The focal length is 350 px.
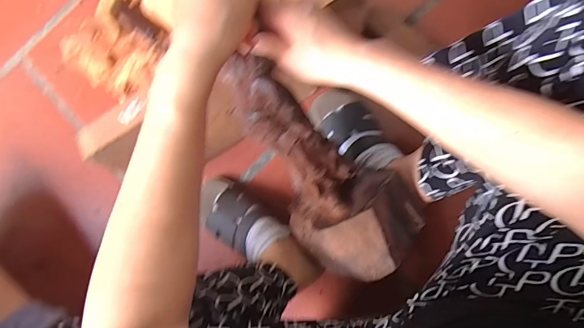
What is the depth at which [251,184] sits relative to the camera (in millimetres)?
641

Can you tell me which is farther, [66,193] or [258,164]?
[66,193]

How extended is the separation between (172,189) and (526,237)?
31.7 centimetres

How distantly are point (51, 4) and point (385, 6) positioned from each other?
750mm

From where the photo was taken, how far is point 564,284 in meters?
0.324

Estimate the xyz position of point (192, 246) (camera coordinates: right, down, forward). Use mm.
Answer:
(-78, 65, 278)

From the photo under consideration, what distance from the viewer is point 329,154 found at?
0.435 m

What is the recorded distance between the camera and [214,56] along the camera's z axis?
25.9 centimetres

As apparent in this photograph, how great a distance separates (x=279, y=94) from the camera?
0.383 m

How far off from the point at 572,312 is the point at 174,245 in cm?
36.2

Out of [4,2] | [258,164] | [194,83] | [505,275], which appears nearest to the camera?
[194,83]

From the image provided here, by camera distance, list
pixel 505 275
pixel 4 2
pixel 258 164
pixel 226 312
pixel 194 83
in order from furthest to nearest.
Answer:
1. pixel 4 2
2. pixel 258 164
3. pixel 226 312
4. pixel 505 275
5. pixel 194 83

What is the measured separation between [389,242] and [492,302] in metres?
0.127

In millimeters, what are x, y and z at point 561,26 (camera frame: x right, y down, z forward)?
(228, -116, 300)

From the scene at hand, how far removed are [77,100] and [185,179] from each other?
1.947 ft

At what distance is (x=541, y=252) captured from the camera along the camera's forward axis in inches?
12.89

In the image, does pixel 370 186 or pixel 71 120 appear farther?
pixel 71 120

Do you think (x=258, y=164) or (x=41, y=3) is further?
(x=41, y=3)

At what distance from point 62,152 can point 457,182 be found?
73.4 centimetres

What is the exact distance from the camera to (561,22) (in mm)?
306

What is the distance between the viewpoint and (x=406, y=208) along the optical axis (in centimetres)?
46.3

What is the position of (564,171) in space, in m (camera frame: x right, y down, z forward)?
(0.180, 0.005, 0.234)

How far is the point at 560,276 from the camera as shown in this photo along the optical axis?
32.5cm
